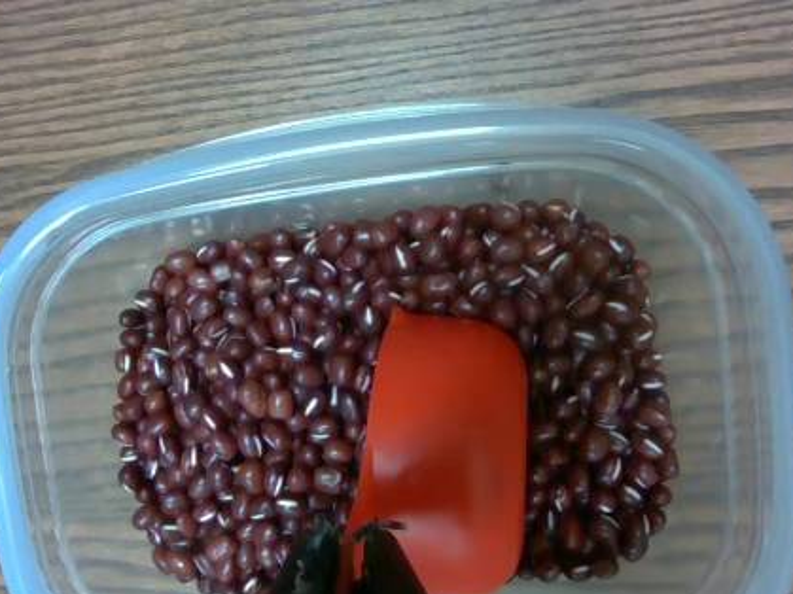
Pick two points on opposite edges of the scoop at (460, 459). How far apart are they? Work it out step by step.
Physical size ≈ 3.2 cm
Endpoints: (366, 443), (523, 471)
Size in pixels = sqrt((523 - 366)^2 + (471 - 443)^2) = 159 px
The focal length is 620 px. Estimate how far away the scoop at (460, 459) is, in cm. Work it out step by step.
Distance = focal length * physical size / size in pixels = 620 * 3.2 / 159 = 12.5 cm
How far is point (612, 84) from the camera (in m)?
0.174
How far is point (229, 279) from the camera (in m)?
0.143
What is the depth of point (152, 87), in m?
0.191
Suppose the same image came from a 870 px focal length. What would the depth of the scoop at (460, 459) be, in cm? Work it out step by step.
Distance = focal length * physical size / size in pixels = 870 * 3.2 / 159 = 17.5 cm
